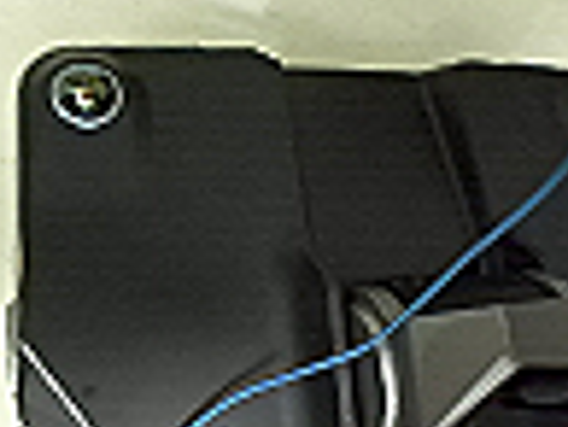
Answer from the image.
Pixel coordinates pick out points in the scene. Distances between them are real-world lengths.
**dist pixel <442, 178> to pixel <365, 289>?**
about 9 inches

**Compute the depth of pixel <477, 67> in camera coordinates.**
about 22 inches

**Tell me the distance from the camera to pixel <348, 353>.**
about 14 inches

**Pixel <477, 67> to pixel <348, 353>, how far?**
about 14 inches

**How far away does pixel <365, 289> sit from the point where this was shot?**
about 15 inches

**does pixel <442, 178> sit closer to the lens than pixel <137, 108> does**
no

**Which one is more in the foreground, pixel <430, 412> or pixel <477, 219>?**
pixel <430, 412>

